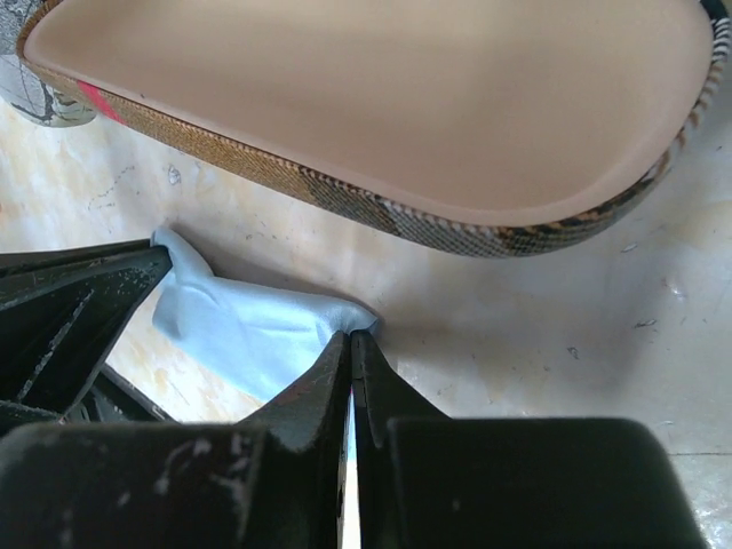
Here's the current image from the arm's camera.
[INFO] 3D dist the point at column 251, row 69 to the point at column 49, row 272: 11.9 cm
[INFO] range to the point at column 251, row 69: 11.1 cm
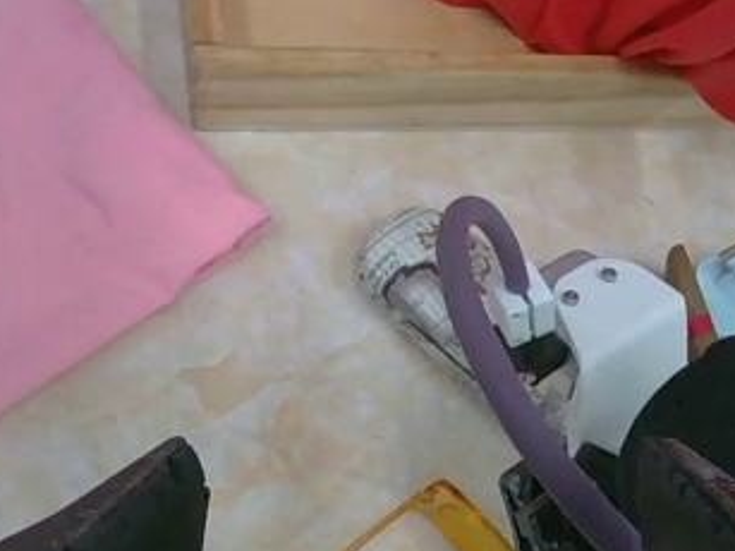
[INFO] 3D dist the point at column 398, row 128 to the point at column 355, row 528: 23.0 cm
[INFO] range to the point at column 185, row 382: 44.8 cm
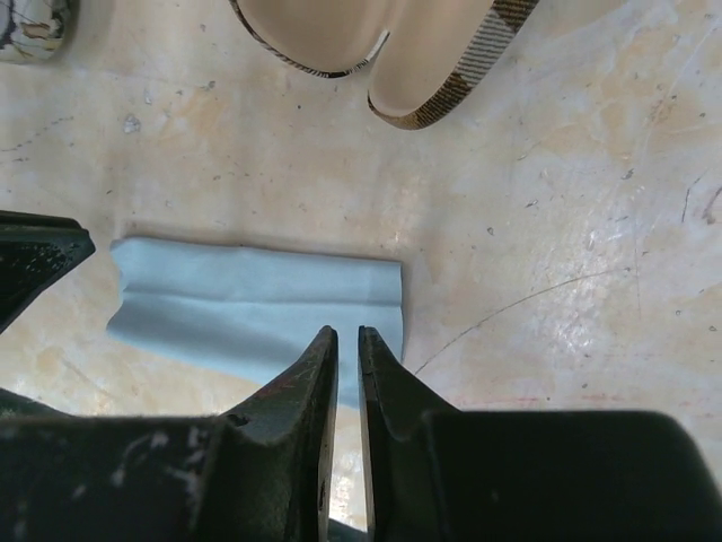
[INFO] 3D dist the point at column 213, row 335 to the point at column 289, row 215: 7.1 cm
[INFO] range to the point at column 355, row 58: 16.0 cm
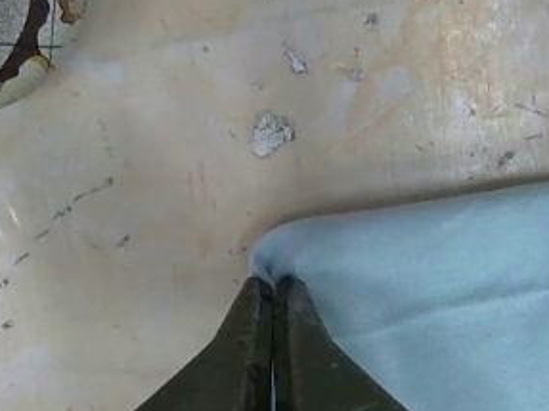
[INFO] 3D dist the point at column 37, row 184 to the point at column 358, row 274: 6.6 cm
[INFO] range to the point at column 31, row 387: 15.2 cm
